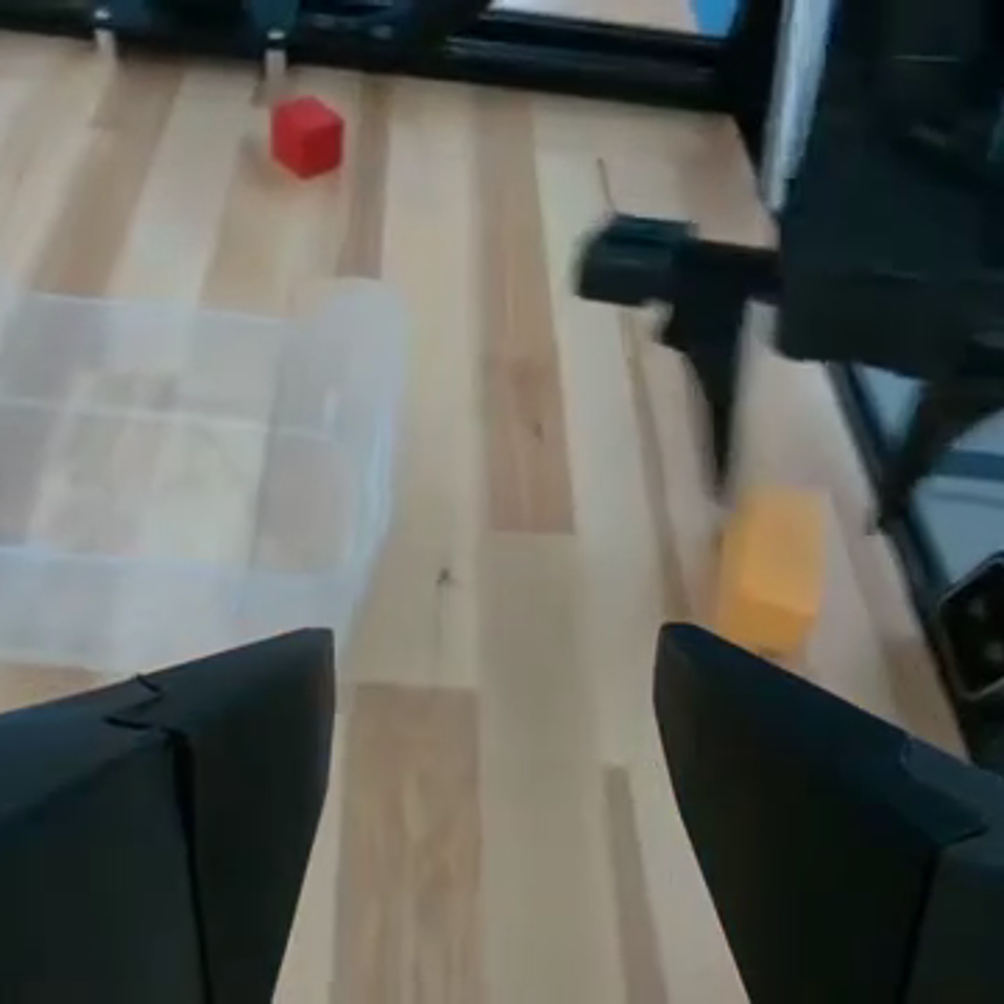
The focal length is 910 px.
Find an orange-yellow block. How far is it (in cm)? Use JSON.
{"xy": [771, 567], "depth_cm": 34.6}
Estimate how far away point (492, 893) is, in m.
0.283
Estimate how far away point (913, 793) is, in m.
0.065
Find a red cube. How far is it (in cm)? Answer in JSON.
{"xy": [305, 124], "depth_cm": 49.4}
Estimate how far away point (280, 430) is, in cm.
39.3
